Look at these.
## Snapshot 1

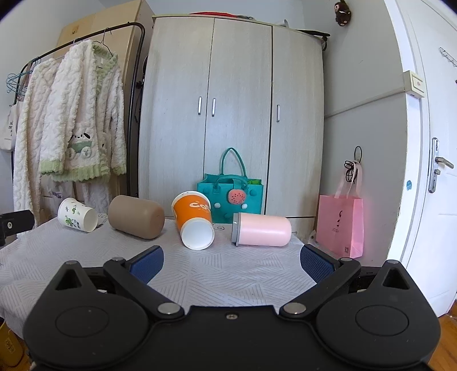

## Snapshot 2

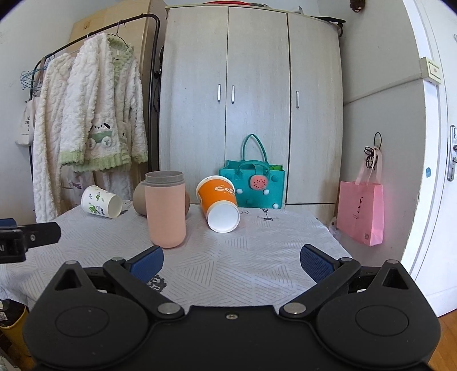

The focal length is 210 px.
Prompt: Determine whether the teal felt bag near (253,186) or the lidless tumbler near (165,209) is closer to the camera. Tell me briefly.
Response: It's the lidless tumbler.

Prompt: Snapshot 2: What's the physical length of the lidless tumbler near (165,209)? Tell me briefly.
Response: It comes to about 12.0cm.

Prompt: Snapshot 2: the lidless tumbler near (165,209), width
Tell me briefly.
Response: Around 6.1cm, I'd say.

